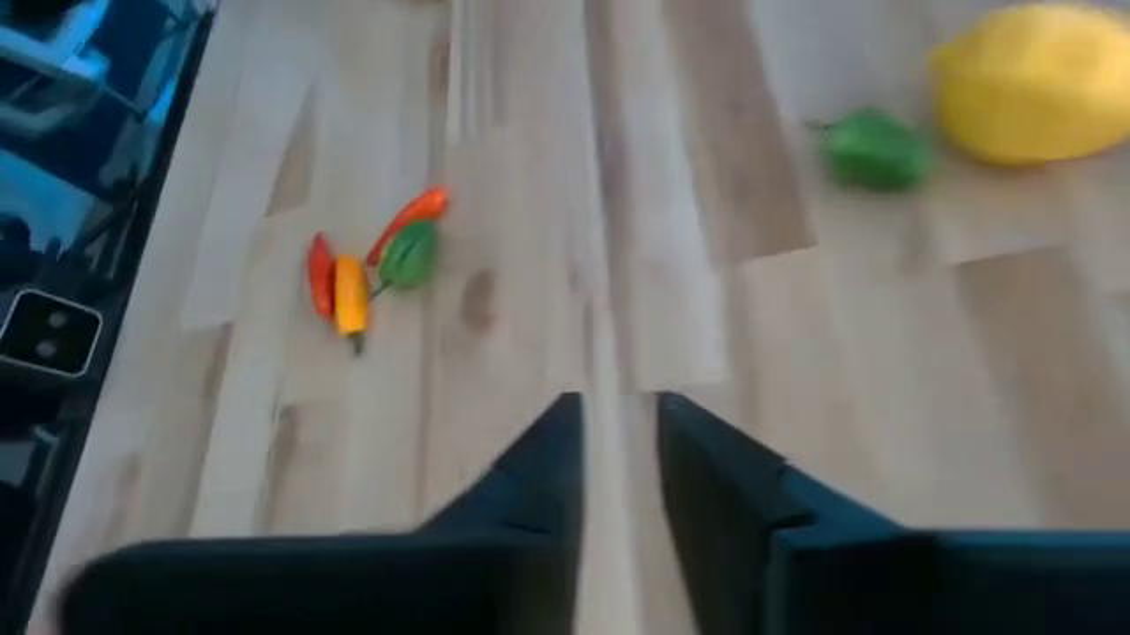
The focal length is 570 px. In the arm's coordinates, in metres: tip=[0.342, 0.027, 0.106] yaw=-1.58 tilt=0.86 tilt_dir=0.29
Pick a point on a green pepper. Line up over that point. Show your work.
Green pepper: pixel (876, 152)
Spot straight below the gripper: (708, 498)
Error right in the image ≈ 0.079 m
Error up in the image ≈ 0.122 m
Image right, in the arm's axes = (cos(yaw), sin(yaw)) = (cos(-1.58), sin(-1.58)) = (-0.009, -1.000)
Image up, in the arm's axes = (-sin(yaw), cos(yaw)) = (1.000, -0.009)
Move = error right × image right + error up × image up = 0.079 × (-0.009, -1.000) + 0.122 × (1.000, -0.009) = (0.121, -0.080) m
Target = tip + move = (0.342, 0.027) + (0.121, -0.080) = (0.463, -0.053) m
Distance to move = √(0.121² + (-0.080)²) = 0.145 m
Already lined up (within 0.02 m)? 0.145 ≥ 0.02, so no
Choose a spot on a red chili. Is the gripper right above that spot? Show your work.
Red chili: pixel (320, 254)
Spot straight below the gripper: (708, 498)
Error right in the image ≈ -0.194 m
Error up in the image ≈ 0.135 m
Image right, in the arm's axes = (cos(yaw), sin(yaw)) = (cos(-1.58), sin(-1.58)) = (-0.009, -1.000)
Image up, in the arm's axes = (-sin(yaw), cos(yaw)) = (1.000, -0.009)
Move = error right × image right + error up × image up = -0.194 × (-0.009, -1.000) + 0.135 × (1.000, -0.009) = (0.137, 0.193) m
Target = tip + move = (0.342, 0.027) + (0.137, 0.193) = (0.479, 0.220) m
Distance to move = √(0.137² + 0.193²) = 0.237 m
Lined up (within 0.02 m)? 0.237 ≥ 0.02, so no
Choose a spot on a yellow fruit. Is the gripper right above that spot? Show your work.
Yellow fruit: pixel (1033, 71)
Spot straight below the gripper: (708, 498)
Error right in the image ≈ 0.124 m
Error up in the image ≈ 0.122 m
Image right, in the arm's axes = (cos(yaw), sin(yaw)) = (cos(-1.58), sin(-1.58)) = (-0.009, -1.000)
Image up, in the arm's axes = (-sin(yaw), cos(yaw)) = (1.000, -0.009)
Move = error right × image right + error up × image up = 0.124 × (-0.009, -1.000) + 0.122 × (1.000, -0.009) = (0.121, -0.125) m
Target = tip + move = (0.342, 0.027) + (0.121, -0.125) = (0.463, -0.098) m
Distance to move = √(0.121² + (-0.125)²) = 0.174 m
Lined up (within 0.02 m)? 0.174 ≥ 0.02, so no
